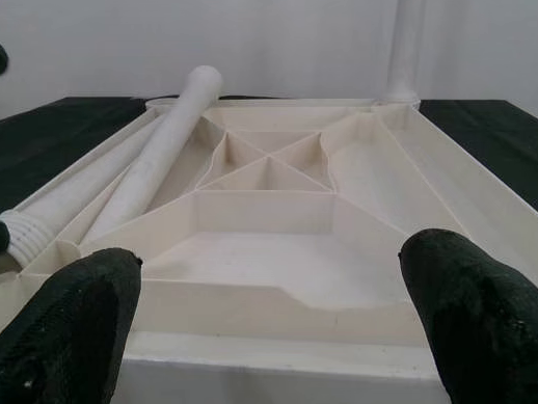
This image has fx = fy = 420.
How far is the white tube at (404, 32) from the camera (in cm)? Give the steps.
Physical size ≈ 3.3 cm
Endpoints: (393, 32), (421, 34)
Apparent size = √((421 − 393)² + (34 − 32)²) = 28 px
Depth = focal length × physical size ÷ apparent size = 420 × 3.3 ÷ 28 = 49.5 cm
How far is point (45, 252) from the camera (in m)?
0.21
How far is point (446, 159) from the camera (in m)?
0.36
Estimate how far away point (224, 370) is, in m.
0.15
